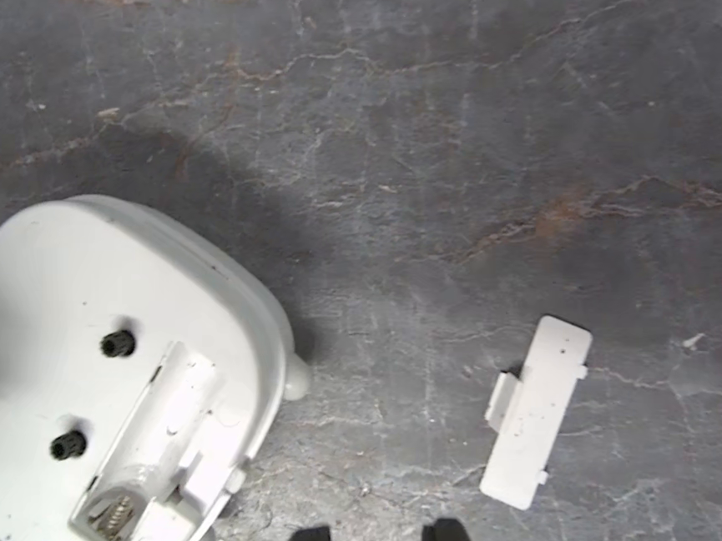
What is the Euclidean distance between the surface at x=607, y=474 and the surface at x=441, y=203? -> About 9.7cm.
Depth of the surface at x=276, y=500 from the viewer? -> About 19.1cm.
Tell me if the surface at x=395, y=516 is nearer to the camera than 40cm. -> Yes.
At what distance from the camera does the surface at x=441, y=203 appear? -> About 18.0cm.
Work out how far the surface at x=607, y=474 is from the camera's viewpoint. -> About 17.9cm.
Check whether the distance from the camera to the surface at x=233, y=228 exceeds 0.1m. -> Yes.
